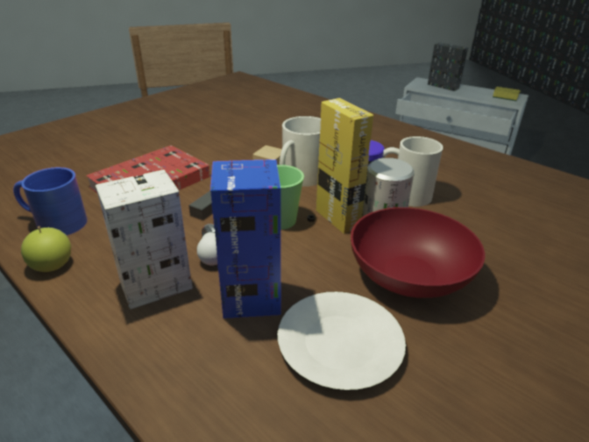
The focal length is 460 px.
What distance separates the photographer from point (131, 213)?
556 millimetres

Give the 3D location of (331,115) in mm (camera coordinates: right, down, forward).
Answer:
(57, -163, 715)

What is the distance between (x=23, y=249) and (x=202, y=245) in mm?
254

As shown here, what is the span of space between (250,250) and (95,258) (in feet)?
0.999

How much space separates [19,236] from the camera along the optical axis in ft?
2.499

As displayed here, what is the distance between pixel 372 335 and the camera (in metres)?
0.592

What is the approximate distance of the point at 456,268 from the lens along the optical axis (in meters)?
0.689

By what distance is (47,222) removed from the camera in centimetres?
74.4

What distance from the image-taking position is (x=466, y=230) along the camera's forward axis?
698mm

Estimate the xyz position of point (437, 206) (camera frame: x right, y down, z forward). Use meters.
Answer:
(0.264, -0.027, 0.861)

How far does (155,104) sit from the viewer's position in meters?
1.286

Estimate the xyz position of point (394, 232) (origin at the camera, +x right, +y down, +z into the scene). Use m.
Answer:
(0.161, 0.019, 0.749)

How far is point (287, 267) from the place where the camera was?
2.324 feet

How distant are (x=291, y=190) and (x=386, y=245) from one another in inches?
6.90

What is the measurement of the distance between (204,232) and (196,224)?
0.268 feet

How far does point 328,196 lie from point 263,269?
25.7 centimetres

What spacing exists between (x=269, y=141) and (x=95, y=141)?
0.409 meters

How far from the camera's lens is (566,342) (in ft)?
1.951
